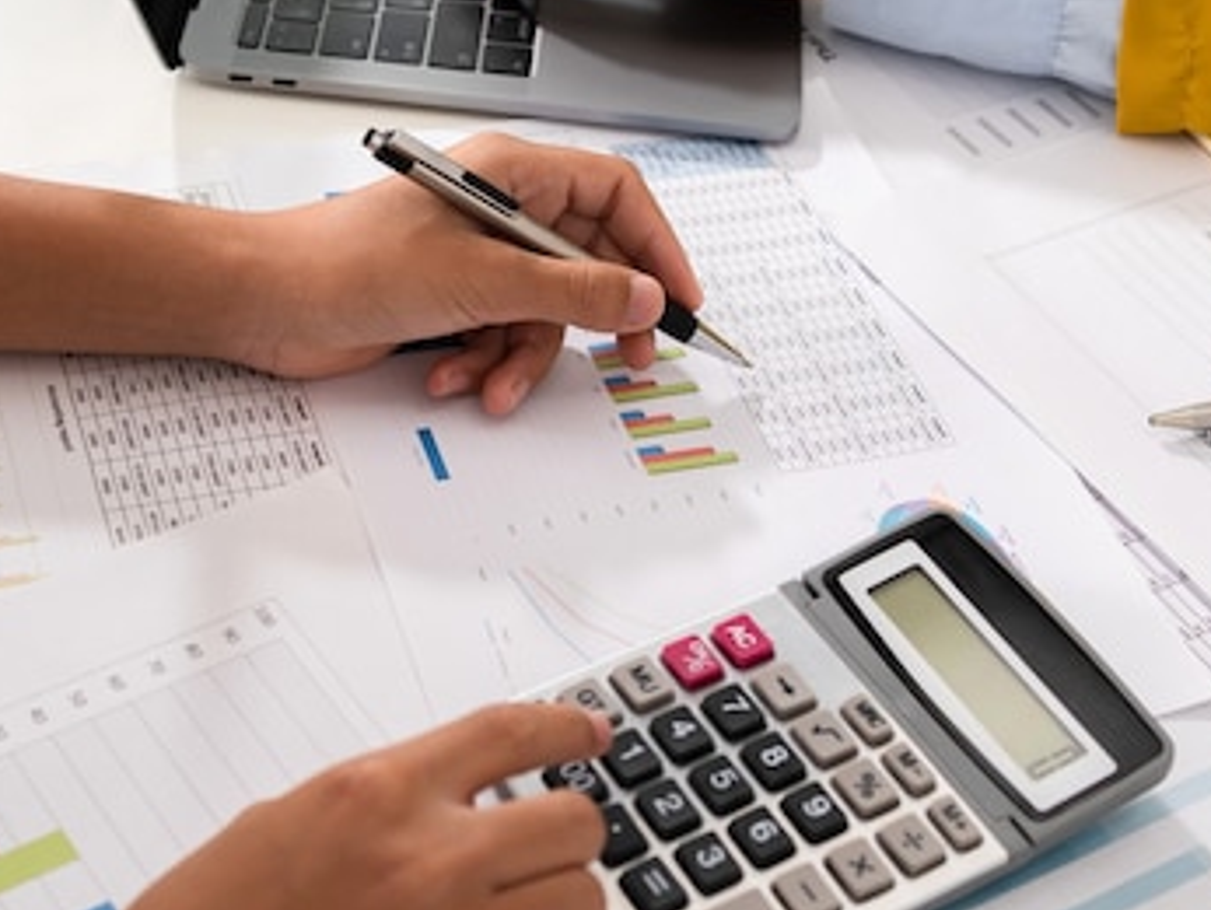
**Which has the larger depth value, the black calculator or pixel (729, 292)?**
pixel (729, 292)

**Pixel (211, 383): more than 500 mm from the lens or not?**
yes

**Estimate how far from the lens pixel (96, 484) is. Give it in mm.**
around 1105 mm

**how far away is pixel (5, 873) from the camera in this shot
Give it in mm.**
around 986 mm

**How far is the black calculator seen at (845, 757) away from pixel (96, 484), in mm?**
around 281 mm

